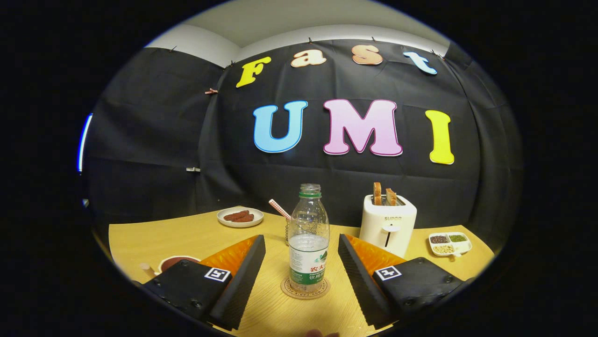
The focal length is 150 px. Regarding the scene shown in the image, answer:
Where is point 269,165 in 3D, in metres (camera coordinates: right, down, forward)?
(-0.179, -0.054, 0.809)

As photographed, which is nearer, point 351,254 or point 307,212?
point 351,254

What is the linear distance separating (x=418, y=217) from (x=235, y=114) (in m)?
1.285

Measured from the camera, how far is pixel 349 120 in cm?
64.1

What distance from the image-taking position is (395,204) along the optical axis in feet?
1.060

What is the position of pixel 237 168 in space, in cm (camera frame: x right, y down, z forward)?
(-41.1, -4.7, 90.9)

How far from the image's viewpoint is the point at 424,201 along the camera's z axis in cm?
50.8

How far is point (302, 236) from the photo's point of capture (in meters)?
0.188

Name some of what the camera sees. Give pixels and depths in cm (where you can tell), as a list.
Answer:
- clear plastic bottle [308,238]
- pink-and-white checked straw [279,208]
- white toaster [387,224]: 26.2 cm
- light wooden tabletop [154,238]
- small cup [286,234]
- round bowl [172,262]

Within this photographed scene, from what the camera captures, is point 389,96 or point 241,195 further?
point 241,195

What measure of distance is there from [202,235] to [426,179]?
0.910 m

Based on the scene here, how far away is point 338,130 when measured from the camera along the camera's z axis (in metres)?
0.661

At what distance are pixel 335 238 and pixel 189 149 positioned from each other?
1213 mm

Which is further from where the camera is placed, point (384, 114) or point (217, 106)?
point (217, 106)

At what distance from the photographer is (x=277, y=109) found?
0.793m

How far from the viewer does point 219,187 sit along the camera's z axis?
3.141 ft

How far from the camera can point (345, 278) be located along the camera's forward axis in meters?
0.239

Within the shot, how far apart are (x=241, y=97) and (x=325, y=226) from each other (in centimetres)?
112.8
